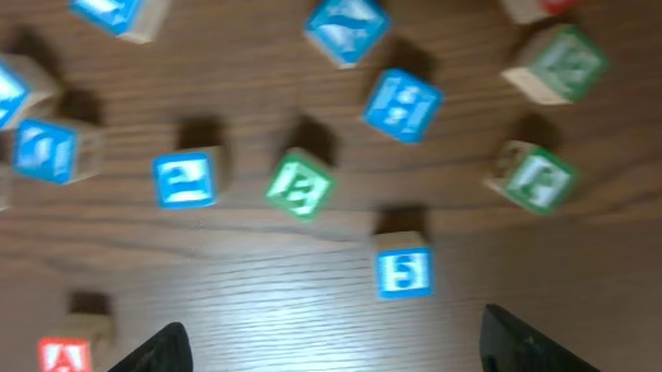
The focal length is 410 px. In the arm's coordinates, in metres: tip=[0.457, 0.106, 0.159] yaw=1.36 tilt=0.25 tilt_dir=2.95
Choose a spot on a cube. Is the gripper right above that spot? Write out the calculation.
Cube: pixel (561, 65)
Going straight down, the gripper lands at: (325, 206)
Offset right in the image ≈ 0.122 m
Offset up in the image ≈ 0.081 m
Image right, in the arm's axes = (cos(yaw), sin(yaw)) = (cos(1.36), sin(1.36)) = (0.209, 0.978)
Image up, in the arm's axes = (-sin(yaw), cos(yaw)) = (-0.978, 0.209)
Move = offset right × image right + offset up × image up = 0.122 × (0.209, 0.978) + 0.081 × (-0.978, 0.209) = (-0.054, 0.136) m
Target = tip + move = (0.457, 0.106) + (-0.054, 0.136) = (0.403, 0.242) m
Distance to move = √((-0.054)² + 0.136²) = 0.146 m
Lined up (within 0.02 m)? 0.146 ≥ 0.02, so no
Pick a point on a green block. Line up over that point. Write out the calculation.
Green block: pixel (303, 182)
Going straight down, the gripper lands at: (325, 206)
Offset right in the image ≈ -0.011 m
Offset up in the image ≈ 0.019 m
Image right, in the arm's axes = (cos(yaw), sin(yaw)) = (cos(1.36), sin(1.36)) = (0.209, 0.978)
Image up, in the arm's axes = (-sin(yaw), cos(yaw)) = (-0.978, 0.209)
Move = offset right × image right + offset up × image up = -0.011 × (0.209, 0.978) + 0.019 × (-0.978, 0.209) = (-0.021, -0.007) m
Target = tip + move = (0.457, 0.106) + (-0.021, -0.007) = (0.436, 0.099) m
Distance to move = √((-0.021)² + (-0.007)²) = 0.022 m
Lined up to begin with (within 0.02 m)? 0.022 ≥ 0.02, so no
